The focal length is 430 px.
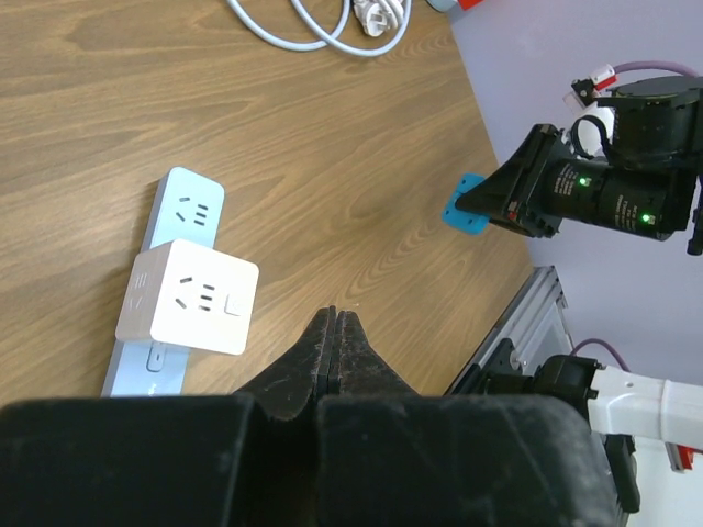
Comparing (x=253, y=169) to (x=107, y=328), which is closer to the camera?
(x=107, y=328)

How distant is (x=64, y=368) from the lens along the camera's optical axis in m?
0.269

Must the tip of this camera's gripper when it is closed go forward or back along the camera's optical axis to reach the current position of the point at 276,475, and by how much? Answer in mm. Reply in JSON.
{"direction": "back", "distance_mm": 97}

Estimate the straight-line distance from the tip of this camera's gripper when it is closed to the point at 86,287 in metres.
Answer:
0.218

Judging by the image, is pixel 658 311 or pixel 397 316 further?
pixel 658 311

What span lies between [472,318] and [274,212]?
0.344 meters

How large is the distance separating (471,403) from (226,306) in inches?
9.38

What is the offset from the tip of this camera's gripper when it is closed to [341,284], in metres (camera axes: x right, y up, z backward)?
(-0.008, 0.001, -0.292)

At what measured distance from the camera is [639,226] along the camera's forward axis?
1.129 feet

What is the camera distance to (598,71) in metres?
0.407

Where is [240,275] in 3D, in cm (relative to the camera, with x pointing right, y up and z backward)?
(-7.1, -0.3, -26.7)

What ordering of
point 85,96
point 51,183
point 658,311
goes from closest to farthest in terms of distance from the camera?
point 51,183 < point 85,96 < point 658,311

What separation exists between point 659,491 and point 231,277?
4.578 feet

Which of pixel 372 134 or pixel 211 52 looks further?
pixel 372 134

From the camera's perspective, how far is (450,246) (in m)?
0.590

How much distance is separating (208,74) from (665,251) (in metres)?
0.696

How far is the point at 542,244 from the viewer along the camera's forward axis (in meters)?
0.772

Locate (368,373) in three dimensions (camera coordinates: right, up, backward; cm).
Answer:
(0.3, -2.1, -8.8)

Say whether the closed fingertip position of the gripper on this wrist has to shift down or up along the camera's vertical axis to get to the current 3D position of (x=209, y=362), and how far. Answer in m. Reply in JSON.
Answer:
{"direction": "down", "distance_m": 0.057}

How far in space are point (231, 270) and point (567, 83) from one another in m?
0.600

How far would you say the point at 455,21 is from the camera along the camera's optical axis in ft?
2.205

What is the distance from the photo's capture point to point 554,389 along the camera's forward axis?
19.84 inches

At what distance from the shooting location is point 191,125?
1.141 ft

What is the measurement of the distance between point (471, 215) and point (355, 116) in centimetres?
17.1

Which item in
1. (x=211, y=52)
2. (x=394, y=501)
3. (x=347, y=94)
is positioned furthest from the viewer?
(x=347, y=94)

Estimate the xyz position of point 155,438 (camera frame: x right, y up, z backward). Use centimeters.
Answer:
(-1.5, -1.3, -3.2)

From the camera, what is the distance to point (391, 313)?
1.605 ft
